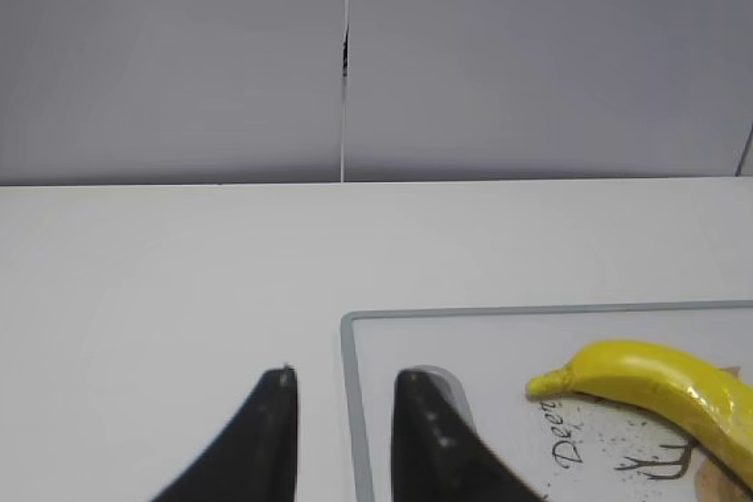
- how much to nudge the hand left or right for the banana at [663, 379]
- I'd say 16.8 centimetres right.
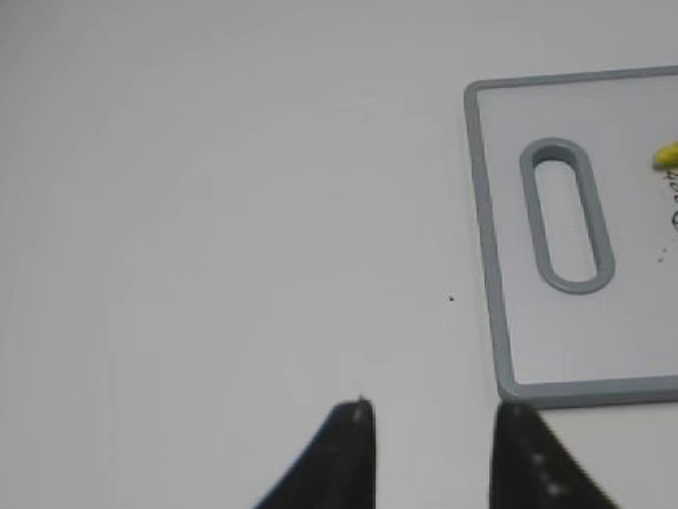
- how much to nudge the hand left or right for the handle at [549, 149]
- I'd say 7.2 centimetres right.
